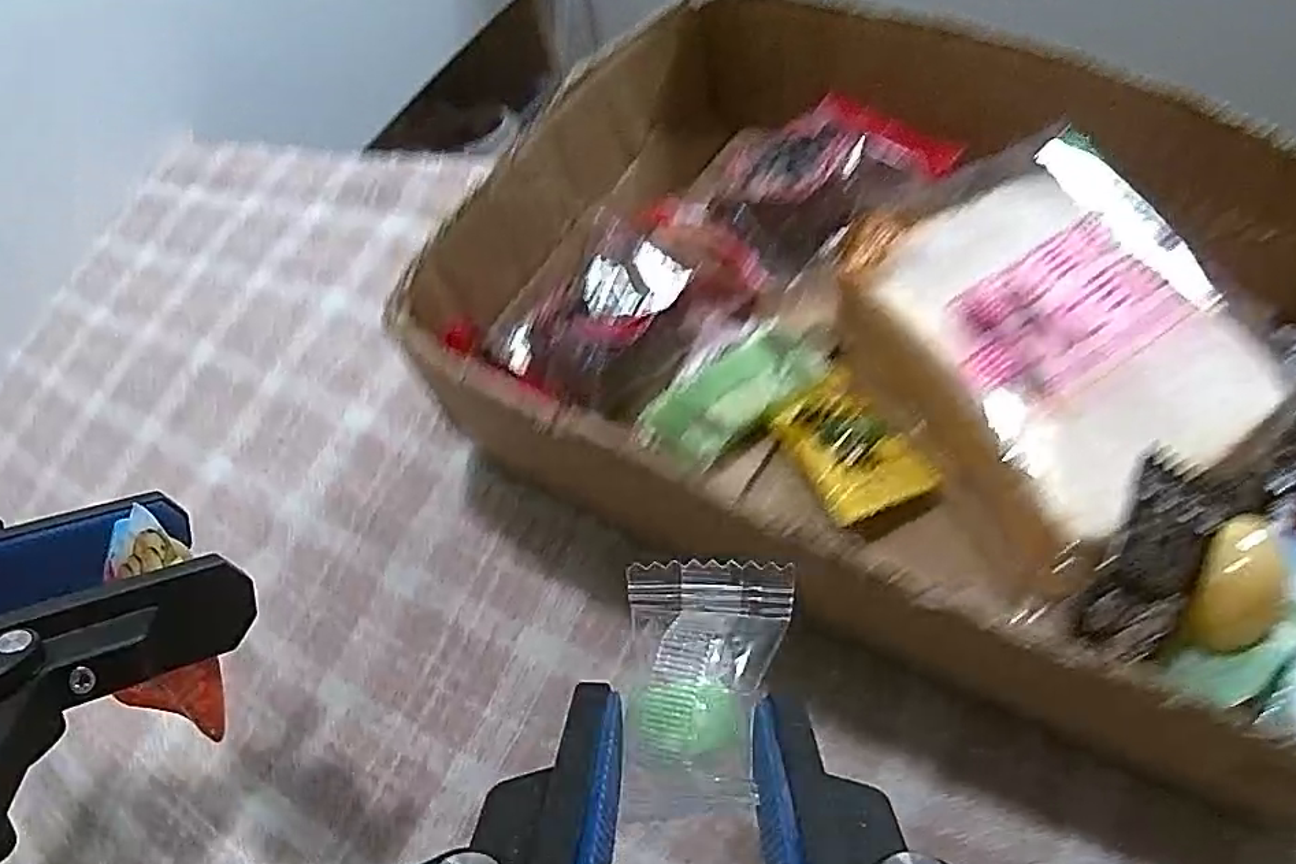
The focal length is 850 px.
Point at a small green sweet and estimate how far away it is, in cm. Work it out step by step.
Position in the image: (683, 718)
Edges: (631, 719), (741, 719)
Apparent span = 741 - 631 = 110 px
Real span ≈ 1.6 cm
Distance = focal length * real span / apparent span = 850 * 1.6 / 110 = 12.4 cm
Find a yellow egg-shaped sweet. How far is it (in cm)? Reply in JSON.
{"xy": [1237, 600], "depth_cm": 15.2}
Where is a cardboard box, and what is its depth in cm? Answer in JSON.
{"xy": [630, 130], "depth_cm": 25.4}
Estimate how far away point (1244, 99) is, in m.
0.48
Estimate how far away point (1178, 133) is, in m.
0.20
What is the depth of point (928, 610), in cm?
14.7
